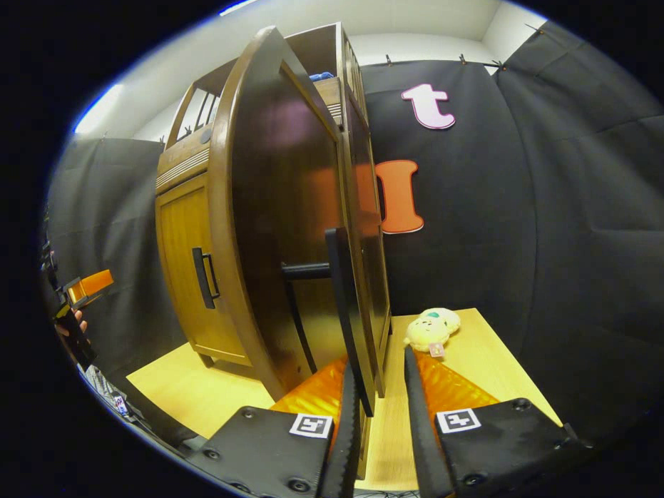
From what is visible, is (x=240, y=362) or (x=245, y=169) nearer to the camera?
(x=245, y=169)

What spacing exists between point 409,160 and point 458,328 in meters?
0.766

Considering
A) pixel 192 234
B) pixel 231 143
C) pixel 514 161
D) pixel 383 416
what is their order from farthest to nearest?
1. pixel 514 161
2. pixel 192 234
3. pixel 383 416
4. pixel 231 143

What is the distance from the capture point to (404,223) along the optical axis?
2.883 feet

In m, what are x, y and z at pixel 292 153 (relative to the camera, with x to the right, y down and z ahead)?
(-0.032, -0.079, 0.154)

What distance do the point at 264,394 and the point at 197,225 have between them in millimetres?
502

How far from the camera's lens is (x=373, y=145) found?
87.3 centimetres

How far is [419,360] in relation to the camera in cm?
11.2

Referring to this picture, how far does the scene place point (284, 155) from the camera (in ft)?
0.456

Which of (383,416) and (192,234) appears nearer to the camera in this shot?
(383,416)

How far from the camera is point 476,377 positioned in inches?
14.60

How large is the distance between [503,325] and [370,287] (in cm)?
85.8

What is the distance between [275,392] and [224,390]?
582mm

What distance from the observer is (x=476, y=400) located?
0.060 meters

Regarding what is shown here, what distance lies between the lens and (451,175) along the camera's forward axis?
80.2cm

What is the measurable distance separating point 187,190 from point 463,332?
0.933 meters

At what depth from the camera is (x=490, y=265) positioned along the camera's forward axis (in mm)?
786

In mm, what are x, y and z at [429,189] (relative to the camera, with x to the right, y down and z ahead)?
(387, -280, 835)

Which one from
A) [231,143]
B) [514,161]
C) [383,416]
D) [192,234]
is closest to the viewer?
[231,143]

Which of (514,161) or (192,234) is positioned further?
(514,161)

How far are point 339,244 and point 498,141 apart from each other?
42.53 inches

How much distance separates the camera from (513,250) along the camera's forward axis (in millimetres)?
742

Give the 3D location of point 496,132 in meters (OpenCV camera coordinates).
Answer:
(0.700, -0.621, 0.703)
